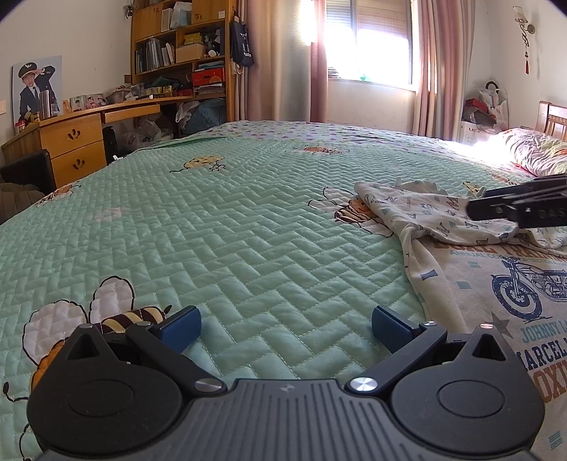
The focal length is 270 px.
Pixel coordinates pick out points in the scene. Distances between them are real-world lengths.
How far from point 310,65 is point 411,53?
4.227ft

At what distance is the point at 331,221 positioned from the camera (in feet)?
0.878

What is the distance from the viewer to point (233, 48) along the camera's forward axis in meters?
1.648

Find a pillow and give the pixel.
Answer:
(539, 153)

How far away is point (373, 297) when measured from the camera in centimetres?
16.9

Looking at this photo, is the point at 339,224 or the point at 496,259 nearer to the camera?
the point at 496,259

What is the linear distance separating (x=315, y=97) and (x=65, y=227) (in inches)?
87.63

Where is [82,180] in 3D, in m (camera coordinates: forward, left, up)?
(0.440, 0.446, 0.142)

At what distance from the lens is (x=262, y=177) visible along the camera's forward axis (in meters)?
0.404

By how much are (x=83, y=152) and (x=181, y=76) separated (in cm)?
128.0

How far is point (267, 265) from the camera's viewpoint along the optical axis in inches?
7.96

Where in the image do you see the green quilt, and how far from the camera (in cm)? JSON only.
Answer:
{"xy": [230, 231], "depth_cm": 25.1}

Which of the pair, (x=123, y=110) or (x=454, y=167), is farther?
(x=123, y=110)

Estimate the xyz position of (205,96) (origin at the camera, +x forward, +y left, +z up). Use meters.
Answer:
(1.839, 0.659, 1.209)

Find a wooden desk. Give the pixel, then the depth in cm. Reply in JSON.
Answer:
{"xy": [71, 138], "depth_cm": 86.1}

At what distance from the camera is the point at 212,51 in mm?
1663

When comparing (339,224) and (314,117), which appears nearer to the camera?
(339,224)

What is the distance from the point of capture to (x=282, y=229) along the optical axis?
0.252m

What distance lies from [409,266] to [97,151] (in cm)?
147.8

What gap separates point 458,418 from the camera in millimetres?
42

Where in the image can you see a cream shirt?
(496,284)
